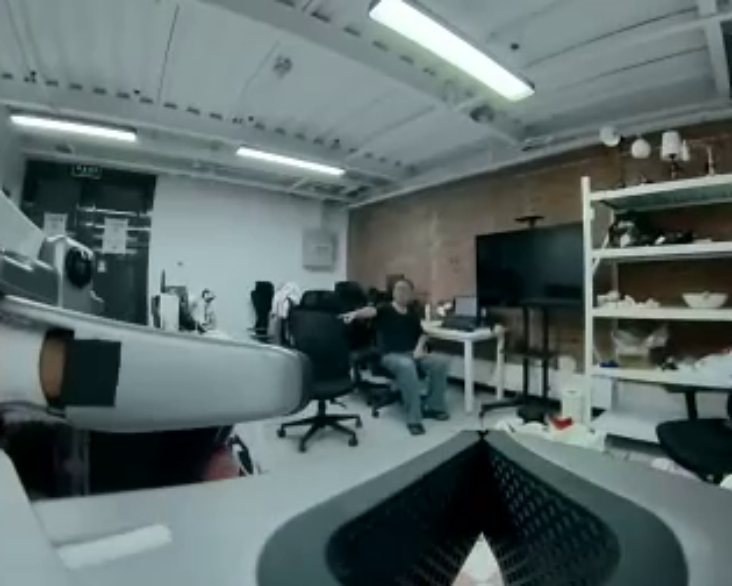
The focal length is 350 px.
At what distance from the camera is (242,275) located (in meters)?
5.40

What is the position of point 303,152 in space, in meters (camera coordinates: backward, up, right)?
(-3.967, 1.574, -0.770)

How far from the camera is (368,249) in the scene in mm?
5478

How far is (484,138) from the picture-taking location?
3.40 metres

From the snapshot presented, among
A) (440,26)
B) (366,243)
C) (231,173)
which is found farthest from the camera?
(366,243)

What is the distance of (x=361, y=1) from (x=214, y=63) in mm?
1353

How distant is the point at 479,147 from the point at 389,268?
2127 mm

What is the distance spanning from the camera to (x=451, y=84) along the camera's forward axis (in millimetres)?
2435

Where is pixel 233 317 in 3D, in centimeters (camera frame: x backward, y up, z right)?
(-532.9, -36.2, -194.1)

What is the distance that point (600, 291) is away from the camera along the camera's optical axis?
90.77 inches

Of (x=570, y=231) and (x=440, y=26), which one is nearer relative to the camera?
(x=440, y=26)

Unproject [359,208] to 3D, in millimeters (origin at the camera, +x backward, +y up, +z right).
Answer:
(-5782, 1381, -146)

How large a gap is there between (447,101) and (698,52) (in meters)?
1.90

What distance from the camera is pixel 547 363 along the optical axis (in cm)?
249.7

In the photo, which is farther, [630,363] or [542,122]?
[542,122]

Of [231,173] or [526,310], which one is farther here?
[231,173]

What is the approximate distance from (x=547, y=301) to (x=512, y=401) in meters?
1.00

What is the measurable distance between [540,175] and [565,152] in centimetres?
33.8

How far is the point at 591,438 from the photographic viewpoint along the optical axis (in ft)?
5.74

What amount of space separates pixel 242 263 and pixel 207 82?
2981 mm

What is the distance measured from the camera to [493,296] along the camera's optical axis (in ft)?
9.53

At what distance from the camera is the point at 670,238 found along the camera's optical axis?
1544mm

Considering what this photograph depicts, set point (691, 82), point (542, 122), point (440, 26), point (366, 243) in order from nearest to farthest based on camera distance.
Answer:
1. point (440, 26)
2. point (691, 82)
3. point (542, 122)
4. point (366, 243)
